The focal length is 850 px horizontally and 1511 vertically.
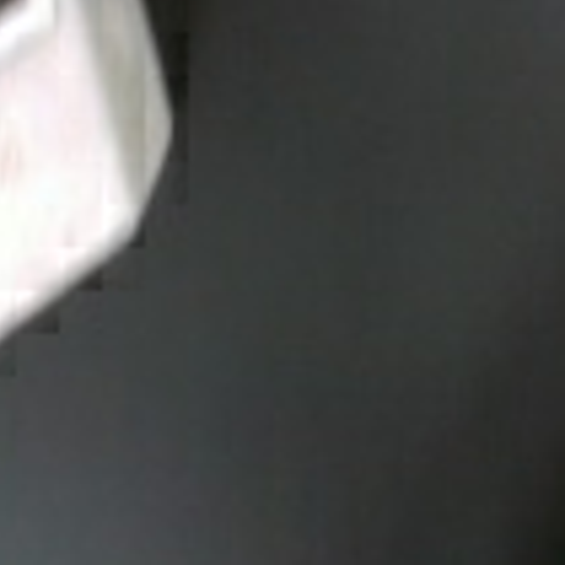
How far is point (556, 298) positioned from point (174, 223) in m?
0.063

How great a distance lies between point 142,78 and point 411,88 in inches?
1.67

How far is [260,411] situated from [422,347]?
28mm

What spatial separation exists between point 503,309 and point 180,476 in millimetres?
56

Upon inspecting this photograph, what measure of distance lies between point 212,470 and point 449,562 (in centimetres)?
4.1

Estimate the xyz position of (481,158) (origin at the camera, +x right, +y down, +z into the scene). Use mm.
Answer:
(32, -11, 136)

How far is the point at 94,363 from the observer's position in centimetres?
14.3

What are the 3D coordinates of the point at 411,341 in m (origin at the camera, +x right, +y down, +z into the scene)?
(0.021, 0.005, 0.141)

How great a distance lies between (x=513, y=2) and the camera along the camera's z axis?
0.132m

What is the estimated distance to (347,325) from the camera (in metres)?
0.141

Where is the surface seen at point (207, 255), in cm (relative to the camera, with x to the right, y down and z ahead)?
(-1.2, -0.3, 14.0)

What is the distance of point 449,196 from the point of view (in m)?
0.137

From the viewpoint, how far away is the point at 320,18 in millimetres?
133

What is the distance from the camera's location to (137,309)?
5.57 inches

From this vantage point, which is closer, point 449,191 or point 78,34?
point 78,34

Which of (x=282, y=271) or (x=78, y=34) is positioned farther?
(x=282, y=271)

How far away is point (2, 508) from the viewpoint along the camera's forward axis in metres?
0.148

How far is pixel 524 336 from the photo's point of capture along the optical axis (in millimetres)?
140

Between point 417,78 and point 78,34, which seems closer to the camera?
point 78,34

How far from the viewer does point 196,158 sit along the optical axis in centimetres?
13.7

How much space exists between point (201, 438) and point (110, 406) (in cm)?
1.6
